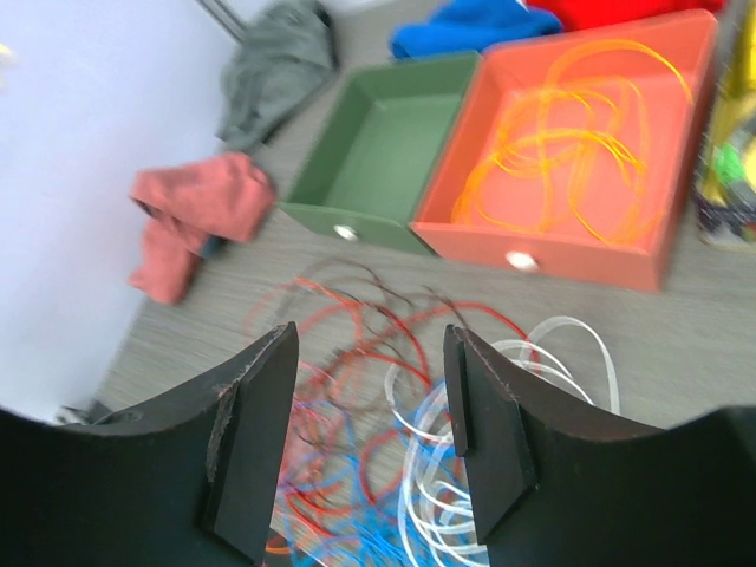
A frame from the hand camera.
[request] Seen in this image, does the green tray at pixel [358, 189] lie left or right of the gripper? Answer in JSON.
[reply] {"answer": "left"}
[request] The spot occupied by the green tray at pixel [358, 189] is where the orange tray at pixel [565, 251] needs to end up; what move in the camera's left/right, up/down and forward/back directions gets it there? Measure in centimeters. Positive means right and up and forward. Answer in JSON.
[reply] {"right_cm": -15, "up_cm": 9, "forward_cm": 23}
